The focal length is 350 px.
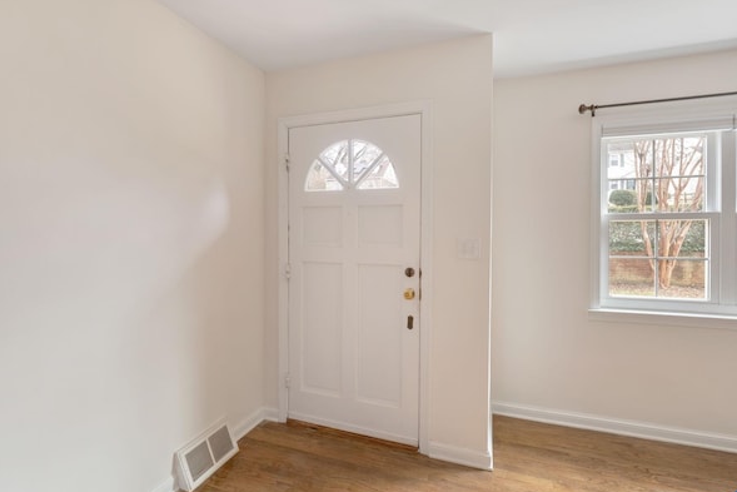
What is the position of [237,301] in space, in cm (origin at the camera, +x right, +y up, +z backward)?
(-86, -36, -235)

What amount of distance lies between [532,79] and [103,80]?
2.58 metres

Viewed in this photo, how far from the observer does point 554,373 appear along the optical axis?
253cm

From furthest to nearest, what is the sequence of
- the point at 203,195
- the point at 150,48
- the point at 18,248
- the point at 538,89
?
1. the point at 538,89
2. the point at 203,195
3. the point at 150,48
4. the point at 18,248

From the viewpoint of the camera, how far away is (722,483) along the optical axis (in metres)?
1.85

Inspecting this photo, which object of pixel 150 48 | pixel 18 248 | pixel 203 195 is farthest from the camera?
pixel 203 195

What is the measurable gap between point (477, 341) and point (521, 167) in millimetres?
1345

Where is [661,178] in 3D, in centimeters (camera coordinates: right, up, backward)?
(199, 46, -235)

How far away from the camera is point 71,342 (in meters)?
1.45

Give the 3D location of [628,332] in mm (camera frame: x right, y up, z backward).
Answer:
(1763, -585, -2351)

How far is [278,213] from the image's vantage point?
8.31ft

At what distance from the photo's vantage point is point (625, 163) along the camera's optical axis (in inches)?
95.9

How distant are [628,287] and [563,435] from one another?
1110 millimetres

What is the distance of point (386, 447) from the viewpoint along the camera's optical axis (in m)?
2.22

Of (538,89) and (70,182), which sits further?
(538,89)

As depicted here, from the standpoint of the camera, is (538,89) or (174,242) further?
(538,89)

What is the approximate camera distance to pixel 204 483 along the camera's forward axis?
1.93m

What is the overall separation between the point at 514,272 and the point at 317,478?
1879 millimetres

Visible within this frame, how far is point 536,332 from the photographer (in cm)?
259

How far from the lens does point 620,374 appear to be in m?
2.37

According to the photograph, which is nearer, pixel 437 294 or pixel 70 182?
pixel 70 182

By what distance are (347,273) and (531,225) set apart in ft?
4.58

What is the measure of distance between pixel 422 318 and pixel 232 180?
1488 millimetres
